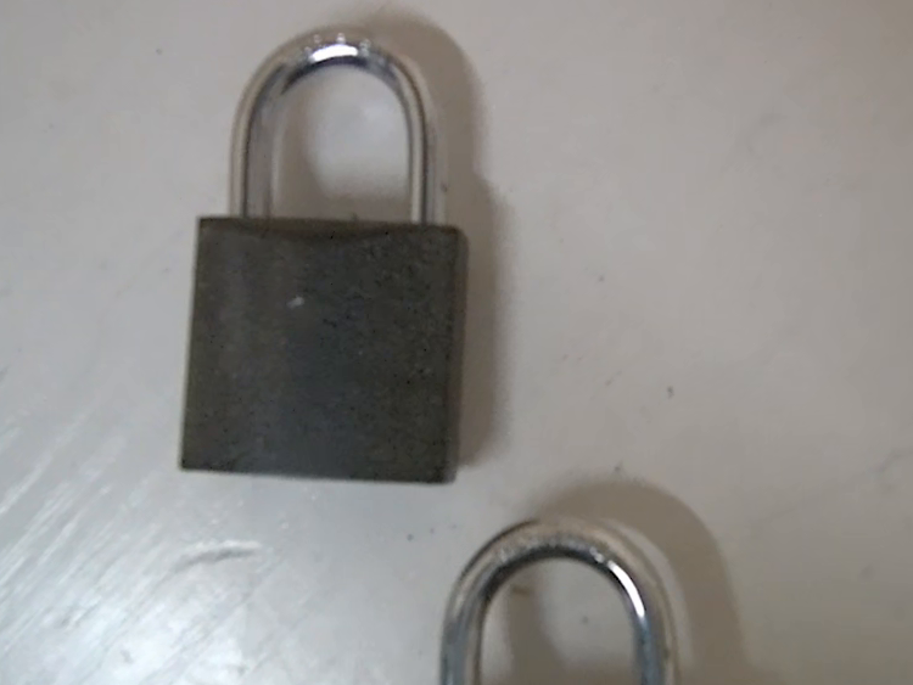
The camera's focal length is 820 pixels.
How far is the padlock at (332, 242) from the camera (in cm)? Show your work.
Actual span ≈ 5.1 cm
Edges: (317, 476), (346, 30)
Span in pixels = √((346 − 317)² + (476 − 30)²) = 447 px
Distance from the camera = focal length × actual span ÷ span in pixels = 820 × 5.1 ÷ 447 = 9.4 cm
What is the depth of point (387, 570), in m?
0.104
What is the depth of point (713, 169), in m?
0.102
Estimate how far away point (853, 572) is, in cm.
9.9
